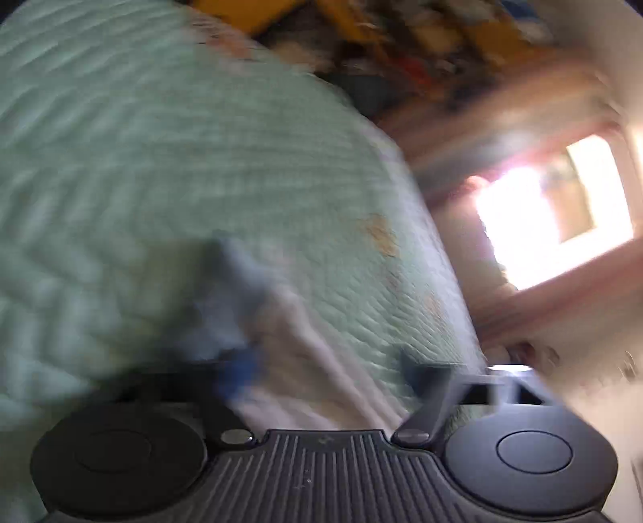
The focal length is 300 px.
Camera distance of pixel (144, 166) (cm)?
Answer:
12.0
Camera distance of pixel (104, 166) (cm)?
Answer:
9.8
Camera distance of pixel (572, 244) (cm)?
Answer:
212.3
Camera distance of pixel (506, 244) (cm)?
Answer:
220.9
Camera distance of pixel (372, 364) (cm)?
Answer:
27.9
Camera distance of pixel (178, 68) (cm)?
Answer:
16.0
